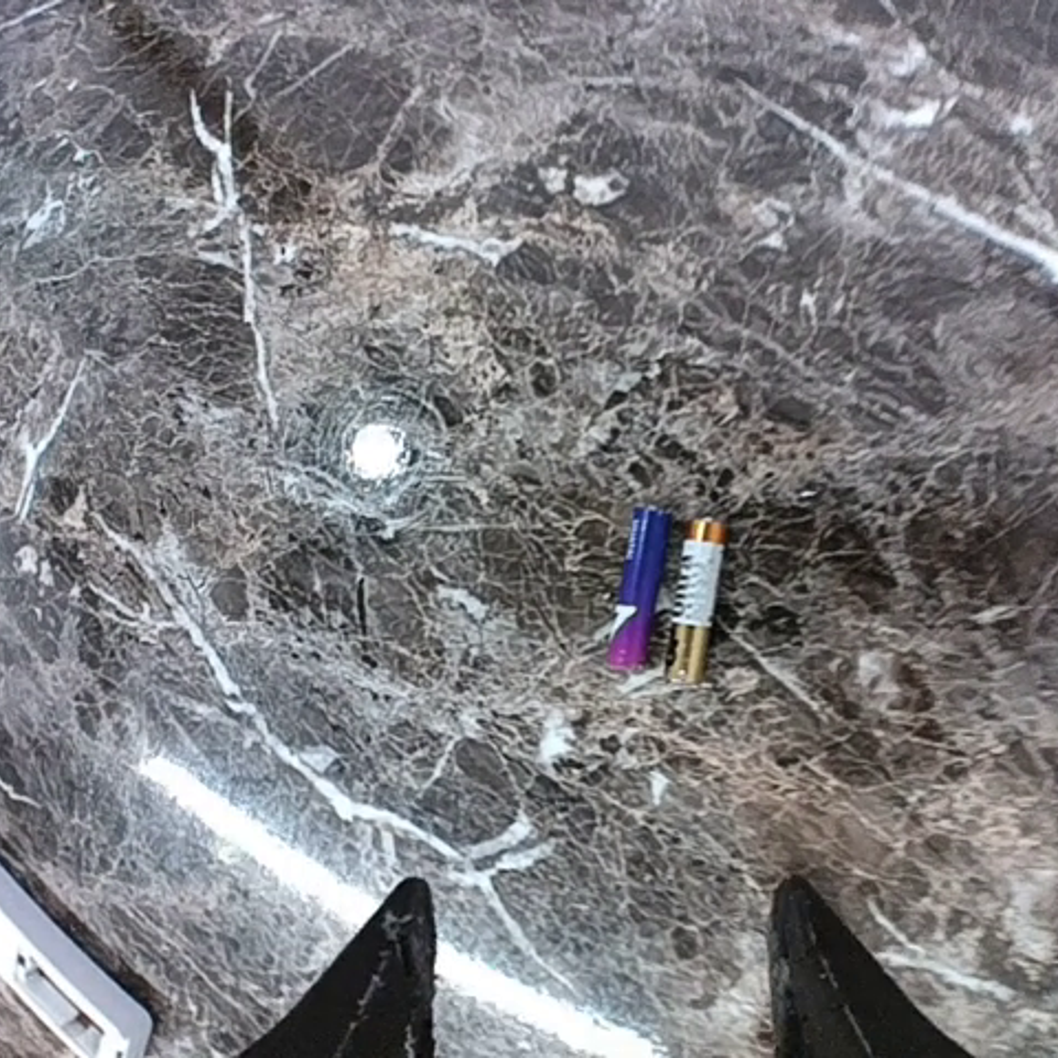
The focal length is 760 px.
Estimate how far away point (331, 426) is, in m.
0.22
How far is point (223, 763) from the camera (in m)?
0.22
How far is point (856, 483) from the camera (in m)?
0.20
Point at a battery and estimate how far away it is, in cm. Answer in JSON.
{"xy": [699, 571], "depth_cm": 19.2}
